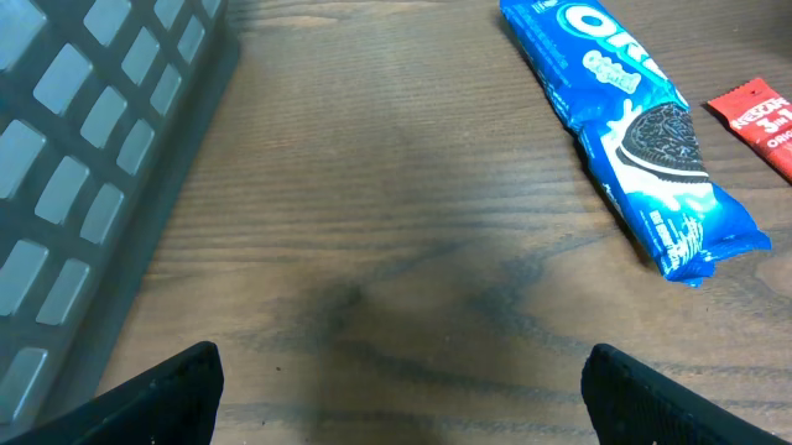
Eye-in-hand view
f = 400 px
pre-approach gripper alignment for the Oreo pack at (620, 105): 10.9 cm right and 3.8 cm up
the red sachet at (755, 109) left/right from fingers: 18.6 cm right
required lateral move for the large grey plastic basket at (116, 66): left
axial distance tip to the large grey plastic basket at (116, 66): 11.0 cm
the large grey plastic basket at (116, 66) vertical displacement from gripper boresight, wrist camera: 5.8 cm up
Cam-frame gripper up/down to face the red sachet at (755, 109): up
